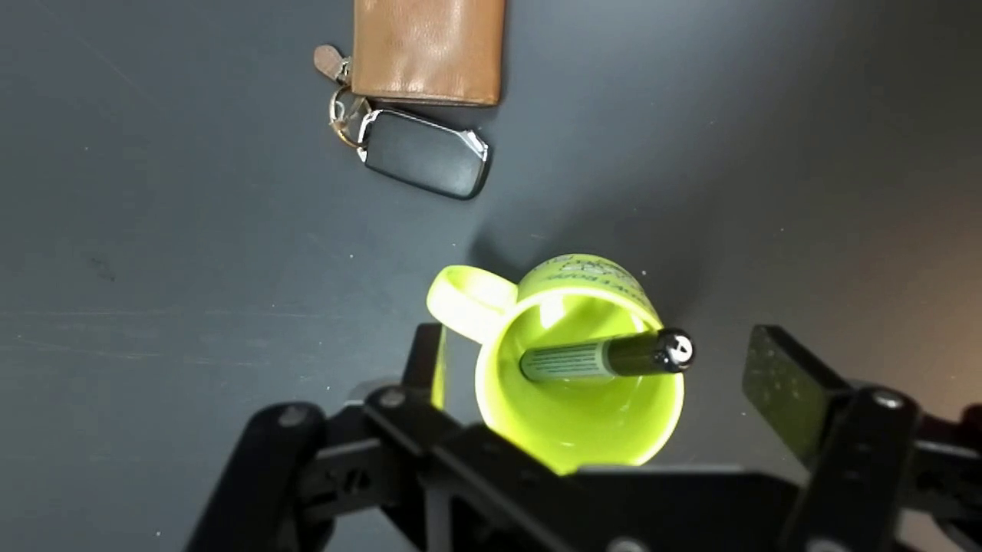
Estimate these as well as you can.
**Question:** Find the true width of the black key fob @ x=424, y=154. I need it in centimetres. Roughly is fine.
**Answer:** 4 cm.

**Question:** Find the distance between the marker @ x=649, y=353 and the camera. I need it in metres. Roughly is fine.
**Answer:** 0.21 m.

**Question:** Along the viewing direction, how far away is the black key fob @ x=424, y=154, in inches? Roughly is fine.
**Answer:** 12 in.

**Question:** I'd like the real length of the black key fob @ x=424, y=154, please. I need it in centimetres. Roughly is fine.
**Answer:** 7 cm.

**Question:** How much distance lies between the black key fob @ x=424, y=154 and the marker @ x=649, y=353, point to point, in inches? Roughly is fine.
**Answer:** 7 in.

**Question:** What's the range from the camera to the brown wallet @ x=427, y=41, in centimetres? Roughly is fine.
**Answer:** 28 cm.

